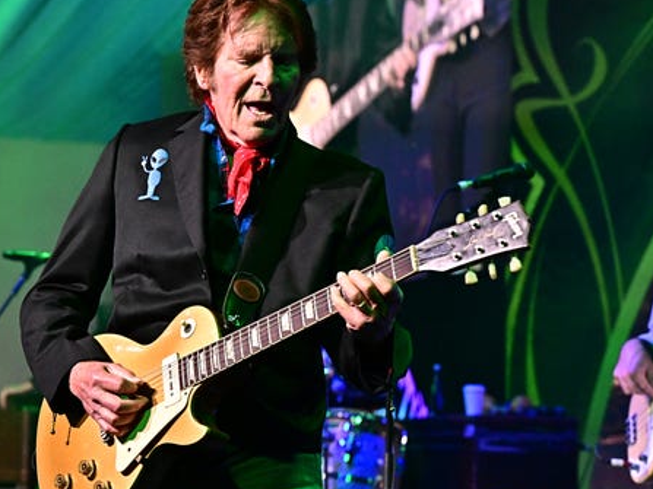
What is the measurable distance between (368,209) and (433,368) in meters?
4.50

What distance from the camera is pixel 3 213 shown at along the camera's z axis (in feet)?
33.0

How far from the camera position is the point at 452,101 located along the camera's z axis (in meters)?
7.47

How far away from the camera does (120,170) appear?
297 cm

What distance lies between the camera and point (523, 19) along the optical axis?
7168 mm

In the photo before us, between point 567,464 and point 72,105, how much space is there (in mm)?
4795

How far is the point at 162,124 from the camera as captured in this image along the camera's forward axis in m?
3.06

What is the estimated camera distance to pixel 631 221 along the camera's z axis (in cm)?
663

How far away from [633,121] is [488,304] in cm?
133

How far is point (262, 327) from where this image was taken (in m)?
2.65

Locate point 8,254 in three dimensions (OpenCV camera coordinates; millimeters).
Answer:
(-1747, 56, 6968)

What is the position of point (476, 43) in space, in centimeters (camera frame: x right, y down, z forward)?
(86, -116, 736)

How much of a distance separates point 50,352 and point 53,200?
748 cm

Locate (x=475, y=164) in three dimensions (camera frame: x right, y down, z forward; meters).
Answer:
(0.85, -0.46, 7.31)

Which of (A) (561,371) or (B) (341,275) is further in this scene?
(A) (561,371)

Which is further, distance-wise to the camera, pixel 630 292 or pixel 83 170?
pixel 83 170

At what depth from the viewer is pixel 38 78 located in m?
8.76

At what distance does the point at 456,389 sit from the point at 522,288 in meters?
0.69

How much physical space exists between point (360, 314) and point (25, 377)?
25.9ft

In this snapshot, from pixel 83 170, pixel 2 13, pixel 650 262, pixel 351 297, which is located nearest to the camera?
pixel 351 297

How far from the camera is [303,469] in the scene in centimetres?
269

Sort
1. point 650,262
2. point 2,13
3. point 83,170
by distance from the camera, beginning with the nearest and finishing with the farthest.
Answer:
point 650,262 → point 2,13 → point 83,170

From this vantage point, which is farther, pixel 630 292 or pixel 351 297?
pixel 630 292
